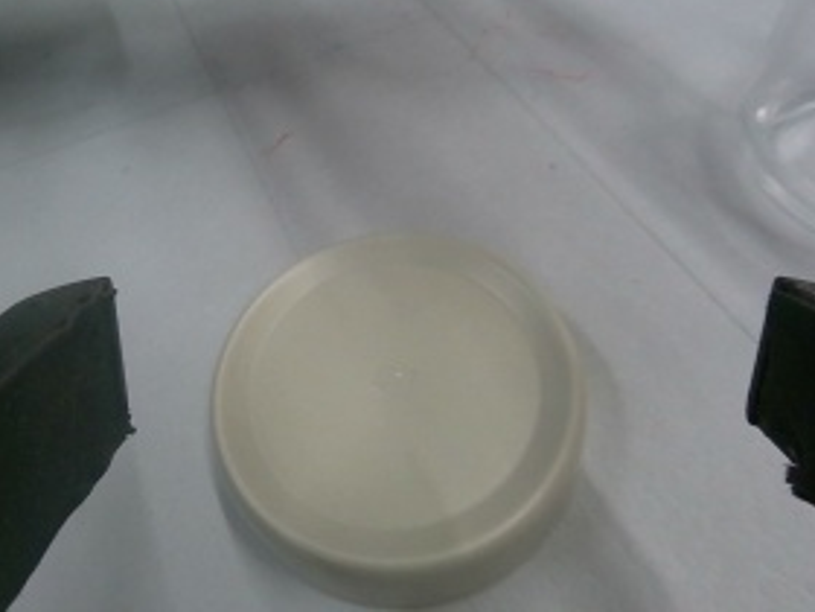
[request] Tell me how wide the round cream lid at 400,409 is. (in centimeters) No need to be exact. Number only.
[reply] 8
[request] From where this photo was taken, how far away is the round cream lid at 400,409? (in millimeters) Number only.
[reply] 134
